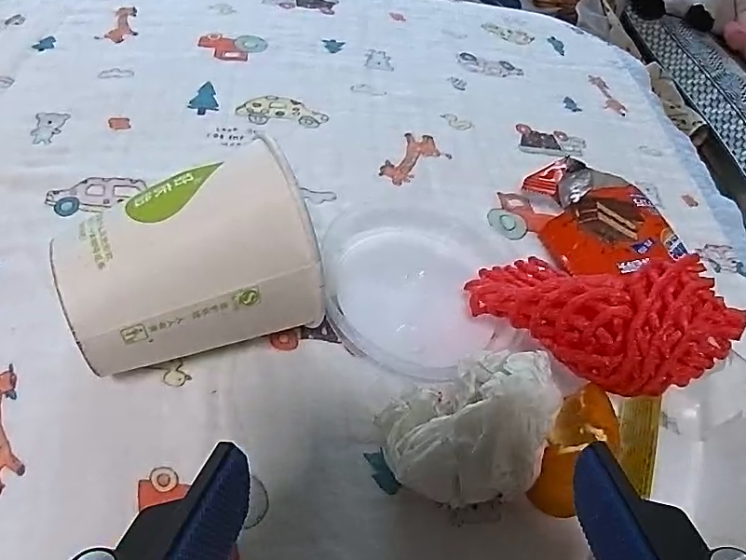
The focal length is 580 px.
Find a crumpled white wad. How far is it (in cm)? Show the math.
Position in the image: (470, 440)
Edges: (389, 468), (562, 402)
Size in pixels = sqrt((562 - 389)**2 + (468 - 402)**2) = 185 px
Real size ~ 5.9 cm
Distance = focal length * real size / size in pixels = 580 * 5.9 / 185 = 18.5 cm
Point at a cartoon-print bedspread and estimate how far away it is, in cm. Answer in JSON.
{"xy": [56, 62], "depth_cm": 28.5}
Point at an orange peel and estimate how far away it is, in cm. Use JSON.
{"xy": [555, 481], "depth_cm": 18.9}
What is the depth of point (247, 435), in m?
0.197
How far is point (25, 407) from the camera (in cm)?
17.6
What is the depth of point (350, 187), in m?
0.284
